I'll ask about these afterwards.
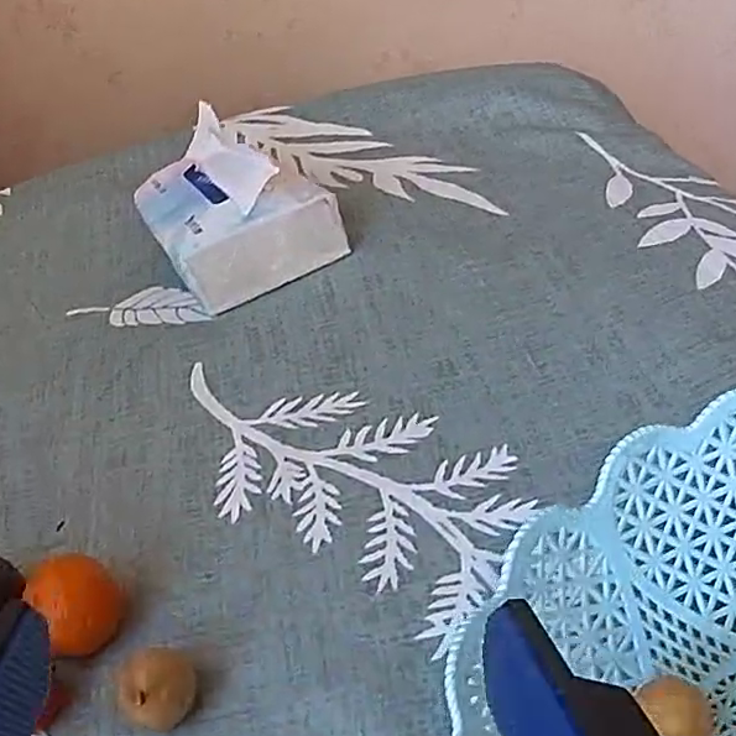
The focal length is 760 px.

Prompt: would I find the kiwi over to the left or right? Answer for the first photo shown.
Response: left

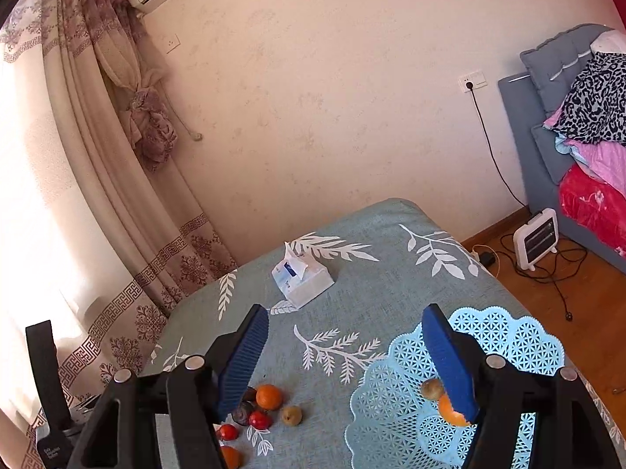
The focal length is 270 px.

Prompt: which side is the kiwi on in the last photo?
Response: right

